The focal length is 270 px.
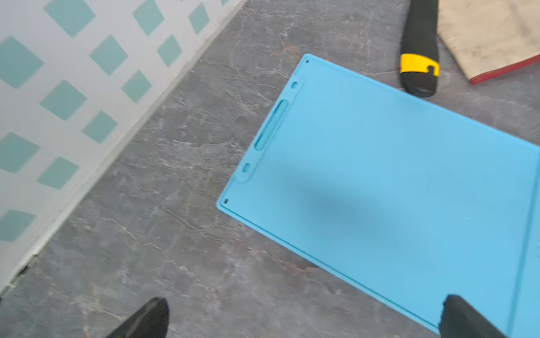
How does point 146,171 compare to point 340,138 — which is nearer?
point 340,138

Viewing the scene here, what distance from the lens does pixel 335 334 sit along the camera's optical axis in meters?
0.217

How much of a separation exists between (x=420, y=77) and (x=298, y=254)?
208mm

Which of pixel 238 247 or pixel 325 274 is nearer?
pixel 325 274

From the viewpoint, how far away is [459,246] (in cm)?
22.0

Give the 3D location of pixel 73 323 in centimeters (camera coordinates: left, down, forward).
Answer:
(16.5, 12.3, 25.8)

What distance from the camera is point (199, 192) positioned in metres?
0.282

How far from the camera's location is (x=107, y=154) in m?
0.328

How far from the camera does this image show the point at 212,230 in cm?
26.5

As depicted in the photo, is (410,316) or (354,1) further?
(354,1)

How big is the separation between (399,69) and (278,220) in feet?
0.678

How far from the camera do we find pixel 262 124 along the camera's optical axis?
293 mm

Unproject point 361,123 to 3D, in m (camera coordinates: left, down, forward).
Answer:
(-0.096, -0.044, 0.275)

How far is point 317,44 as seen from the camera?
32.4 centimetres

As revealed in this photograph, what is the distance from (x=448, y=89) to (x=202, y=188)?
0.277 m

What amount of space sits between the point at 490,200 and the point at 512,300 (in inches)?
3.05

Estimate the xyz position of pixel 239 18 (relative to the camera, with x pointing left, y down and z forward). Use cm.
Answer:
(3.8, -18.7, 36.5)

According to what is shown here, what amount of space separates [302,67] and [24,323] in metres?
0.345

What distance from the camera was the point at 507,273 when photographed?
20.7 centimetres

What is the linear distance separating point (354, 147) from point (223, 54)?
0.197m

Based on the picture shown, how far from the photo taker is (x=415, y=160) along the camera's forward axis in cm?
25.2
